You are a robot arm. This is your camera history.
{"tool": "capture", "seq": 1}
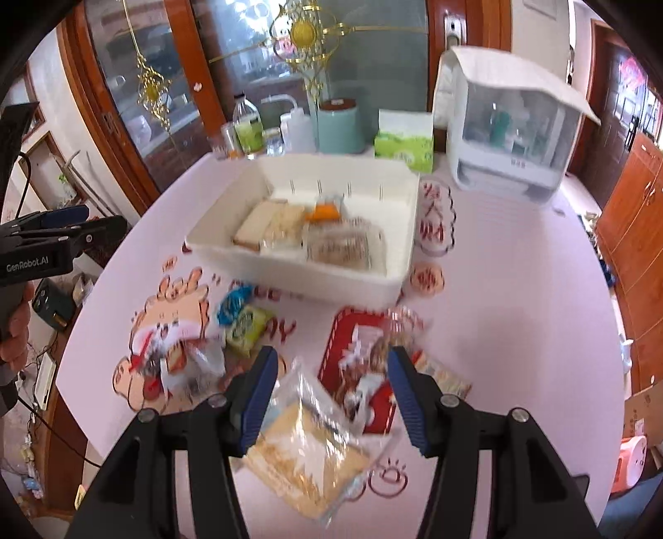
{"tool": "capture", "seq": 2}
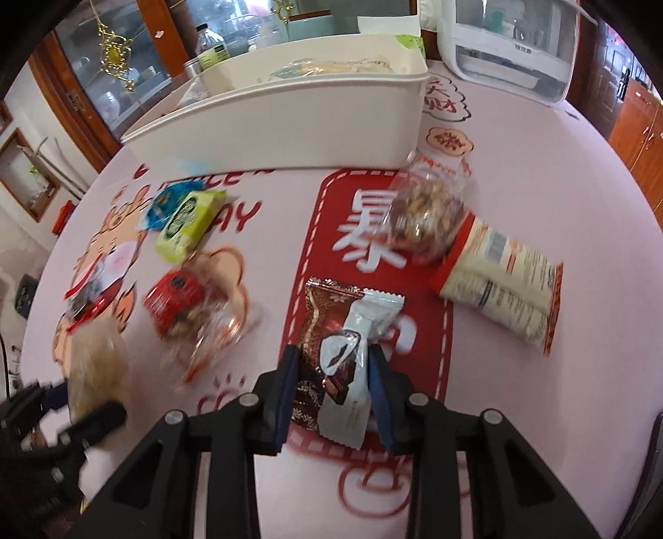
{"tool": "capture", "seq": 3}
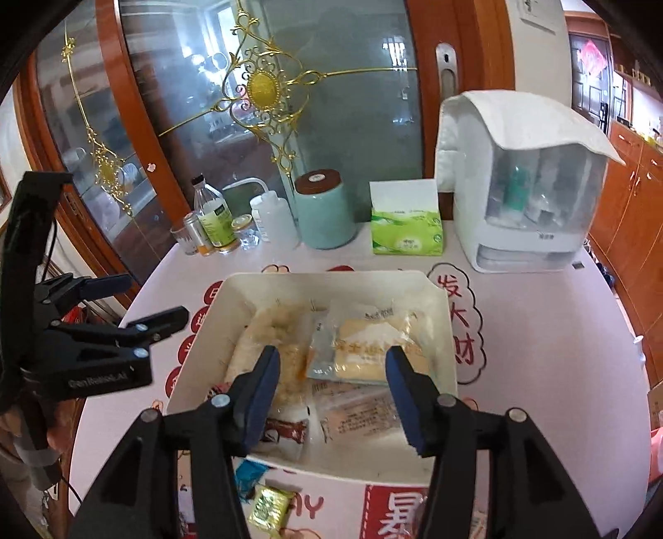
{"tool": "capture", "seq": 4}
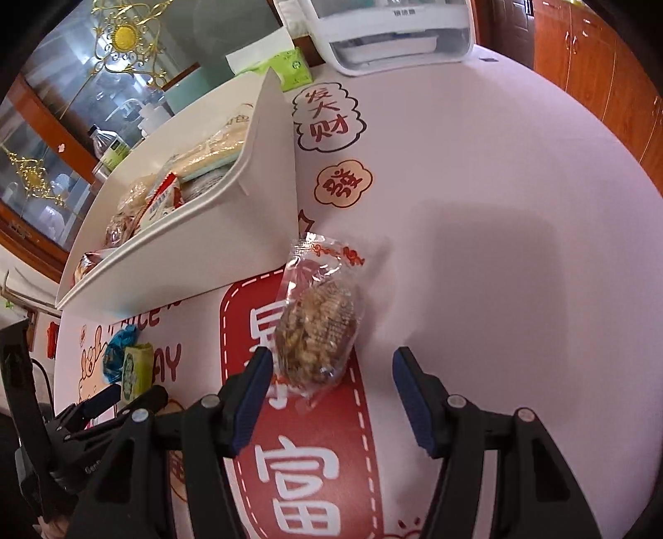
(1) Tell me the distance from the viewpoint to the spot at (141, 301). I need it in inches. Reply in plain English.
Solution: The distance between the lens and the spot at (141, 301) is 7.2in.
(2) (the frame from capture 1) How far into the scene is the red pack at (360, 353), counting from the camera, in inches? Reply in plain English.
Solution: Along the camera's viewing axis, the red pack at (360, 353) is 11.7in out.
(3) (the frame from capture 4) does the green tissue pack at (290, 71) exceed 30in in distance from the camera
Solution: no
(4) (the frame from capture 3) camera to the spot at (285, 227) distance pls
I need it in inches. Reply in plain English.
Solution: Relative to the camera, the spot at (285, 227) sits at a depth of 19.6in.
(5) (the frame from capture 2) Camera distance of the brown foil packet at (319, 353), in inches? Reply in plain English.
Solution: The depth of the brown foil packet at (319, 353) is 4.4in.
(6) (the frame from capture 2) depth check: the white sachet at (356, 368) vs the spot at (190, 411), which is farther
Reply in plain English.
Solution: Looking at the white sachet at (356, 368) and the spot at (190, 411), the one further back is the spot at (190, 411).
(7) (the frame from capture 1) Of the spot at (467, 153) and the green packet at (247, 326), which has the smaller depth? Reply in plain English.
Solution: Between the green packet at (247, 326) and the spot at (467, 153), the nearer to the camera turns out to be the green packet at (247, 326).
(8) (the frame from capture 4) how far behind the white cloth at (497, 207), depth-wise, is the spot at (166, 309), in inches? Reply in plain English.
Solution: Taking the white cloth at (497, 207) as the reference, the spot at (166, 309) is farther away by 2.2in.
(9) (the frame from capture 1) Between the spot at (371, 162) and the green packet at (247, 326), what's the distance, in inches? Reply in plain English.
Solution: From the spot at (371, 162) to the green packet at (247, 326) it is 12.6in.
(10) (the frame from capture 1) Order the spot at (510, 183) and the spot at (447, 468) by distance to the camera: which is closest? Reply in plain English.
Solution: Looking at the spot at (510, 183) and the spot at (447, 468), the camera sits closer to the spot at (447, 468).
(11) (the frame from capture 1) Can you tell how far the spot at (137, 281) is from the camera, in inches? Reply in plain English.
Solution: The scene depth at the spot at (137, 281) is 16.5in.
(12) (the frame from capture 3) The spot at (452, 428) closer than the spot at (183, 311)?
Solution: yes
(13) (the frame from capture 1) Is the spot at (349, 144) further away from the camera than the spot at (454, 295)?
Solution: yes
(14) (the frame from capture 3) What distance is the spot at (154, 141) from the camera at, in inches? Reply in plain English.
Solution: From the lens, the spot at (154, 141) is about 17.0in away.
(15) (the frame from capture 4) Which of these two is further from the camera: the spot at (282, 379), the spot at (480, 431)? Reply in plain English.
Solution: Between the spot at (480, 431) and the spot at (282, 379), the one that lies farther from the camera is the spot at (282, 379).
